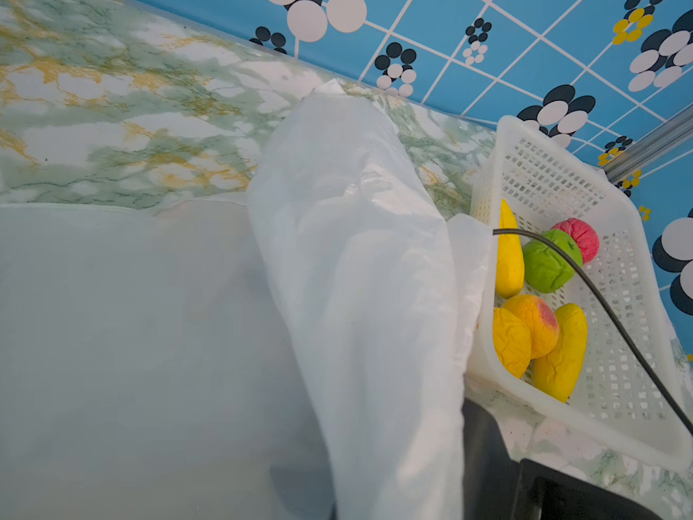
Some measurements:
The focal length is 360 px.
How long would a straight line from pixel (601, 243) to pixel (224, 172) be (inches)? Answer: 20.5 inches.
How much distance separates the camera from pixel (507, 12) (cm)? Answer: 46.1 centimetres.
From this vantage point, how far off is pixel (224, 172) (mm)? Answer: 383 millimetres.
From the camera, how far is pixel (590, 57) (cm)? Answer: 52.0 centimetres.
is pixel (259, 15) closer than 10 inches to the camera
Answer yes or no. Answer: No.
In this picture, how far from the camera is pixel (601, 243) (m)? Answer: 0.495 metres.
